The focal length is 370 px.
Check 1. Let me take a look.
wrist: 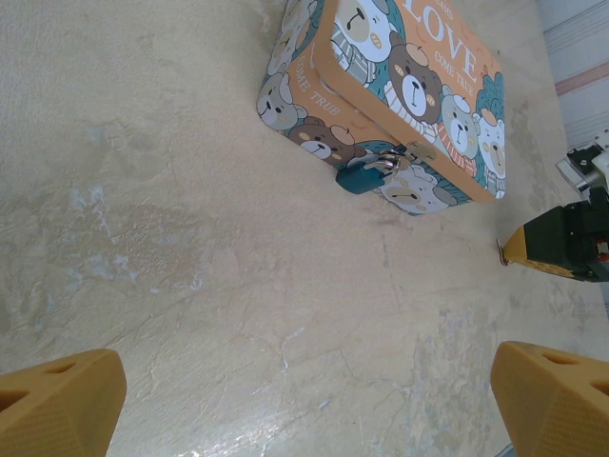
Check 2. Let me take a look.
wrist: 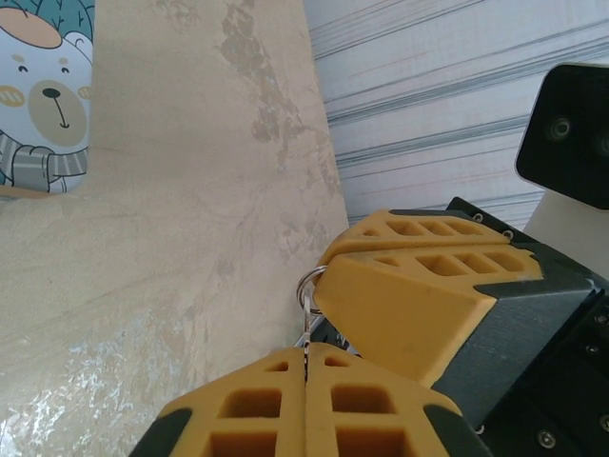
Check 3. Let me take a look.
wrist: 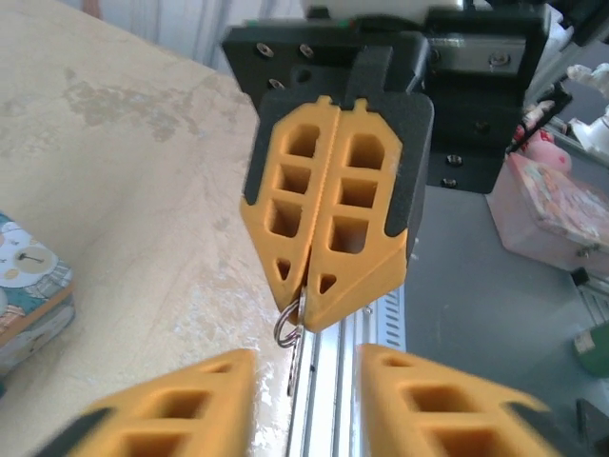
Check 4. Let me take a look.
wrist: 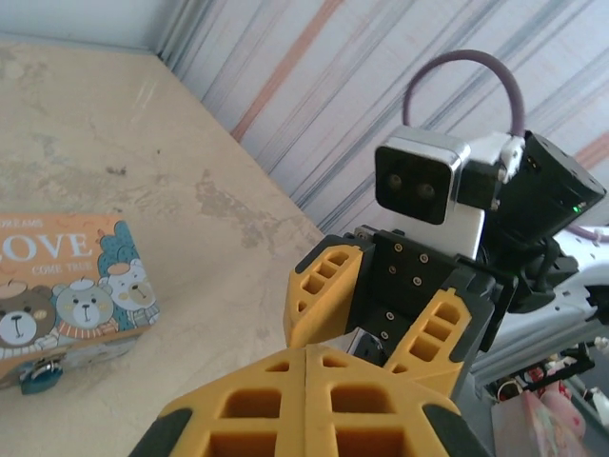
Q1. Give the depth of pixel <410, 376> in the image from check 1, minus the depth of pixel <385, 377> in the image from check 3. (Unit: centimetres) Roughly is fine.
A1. 20

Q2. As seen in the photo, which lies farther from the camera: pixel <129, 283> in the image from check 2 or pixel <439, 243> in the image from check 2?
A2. pixel <129, 283> in the image from check 2

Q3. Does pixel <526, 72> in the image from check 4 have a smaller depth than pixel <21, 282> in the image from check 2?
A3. No

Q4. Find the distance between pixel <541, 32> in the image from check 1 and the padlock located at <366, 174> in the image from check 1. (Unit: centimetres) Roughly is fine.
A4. 64

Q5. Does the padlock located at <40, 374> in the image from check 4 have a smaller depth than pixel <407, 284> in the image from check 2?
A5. No

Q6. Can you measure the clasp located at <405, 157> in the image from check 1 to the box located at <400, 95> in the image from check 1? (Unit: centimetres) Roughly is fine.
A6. 4

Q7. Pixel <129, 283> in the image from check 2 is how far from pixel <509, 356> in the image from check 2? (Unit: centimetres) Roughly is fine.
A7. 23

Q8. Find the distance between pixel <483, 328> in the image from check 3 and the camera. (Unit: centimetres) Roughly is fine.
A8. 52

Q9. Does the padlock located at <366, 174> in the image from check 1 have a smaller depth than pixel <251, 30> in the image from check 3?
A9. No

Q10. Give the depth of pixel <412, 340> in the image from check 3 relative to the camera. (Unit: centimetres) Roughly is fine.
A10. 46

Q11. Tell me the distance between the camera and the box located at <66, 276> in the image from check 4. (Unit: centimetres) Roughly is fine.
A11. 32

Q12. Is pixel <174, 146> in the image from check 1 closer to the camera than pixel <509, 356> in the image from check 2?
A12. No

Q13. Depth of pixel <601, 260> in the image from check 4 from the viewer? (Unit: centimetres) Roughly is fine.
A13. 36

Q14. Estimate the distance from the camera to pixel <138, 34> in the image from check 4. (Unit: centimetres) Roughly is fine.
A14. 86

